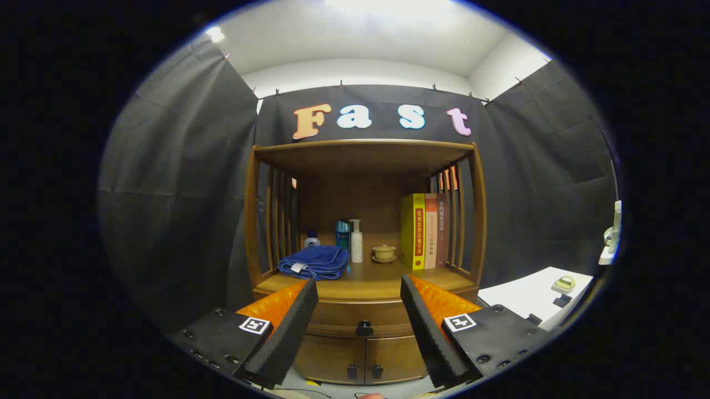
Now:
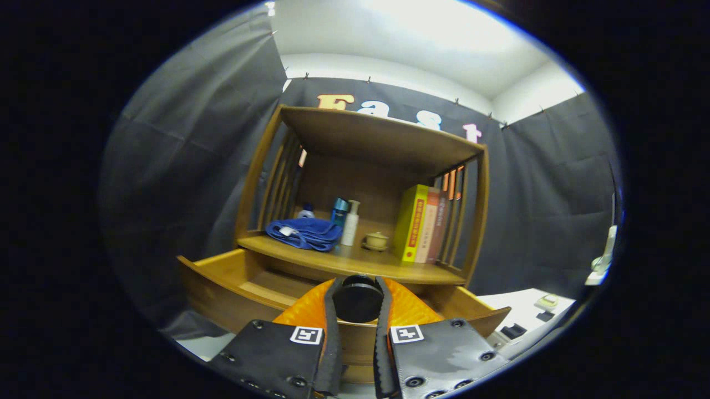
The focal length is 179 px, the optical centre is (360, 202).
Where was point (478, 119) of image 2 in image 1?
[460, 101]
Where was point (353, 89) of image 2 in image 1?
[327, 97]
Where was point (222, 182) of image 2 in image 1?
[224, 220]
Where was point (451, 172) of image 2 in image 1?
[445, 171]
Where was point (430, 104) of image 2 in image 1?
[408, 96]
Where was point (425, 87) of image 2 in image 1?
[399, 78]
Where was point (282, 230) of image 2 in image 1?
[292, 268]
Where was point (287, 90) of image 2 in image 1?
[262, 111]
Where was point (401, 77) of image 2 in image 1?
[372, 73]
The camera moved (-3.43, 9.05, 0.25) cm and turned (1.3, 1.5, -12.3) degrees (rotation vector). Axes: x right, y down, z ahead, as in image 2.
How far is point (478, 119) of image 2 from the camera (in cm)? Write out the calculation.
In image 1: (460, 101)
Lens distortion: too large to triangulate
Depth by eye ≈ 134.0 cm
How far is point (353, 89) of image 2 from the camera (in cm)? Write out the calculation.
In image 1: (327, 97)
Lens distortion: too large to triangulate
Depth by eye ≈ 122.8 cm
